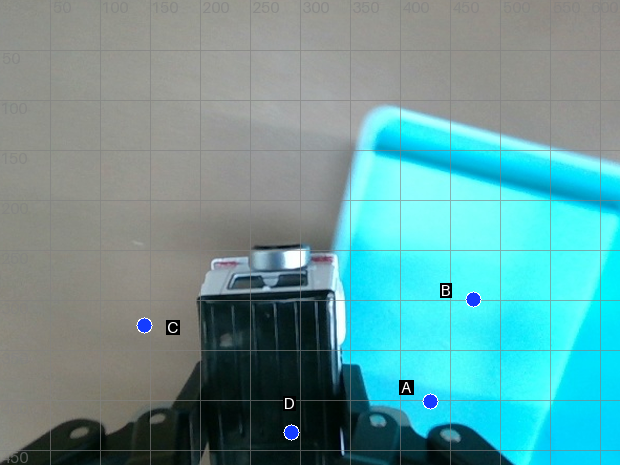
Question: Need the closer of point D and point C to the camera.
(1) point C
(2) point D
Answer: 2

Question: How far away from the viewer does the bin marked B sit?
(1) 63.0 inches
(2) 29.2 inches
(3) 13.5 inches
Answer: 3

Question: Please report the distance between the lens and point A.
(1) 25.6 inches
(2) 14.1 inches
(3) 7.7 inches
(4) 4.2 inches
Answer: 2

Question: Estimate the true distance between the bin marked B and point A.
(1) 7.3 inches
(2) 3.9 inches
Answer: 2

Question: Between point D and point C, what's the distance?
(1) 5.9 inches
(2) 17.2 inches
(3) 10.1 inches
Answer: 3

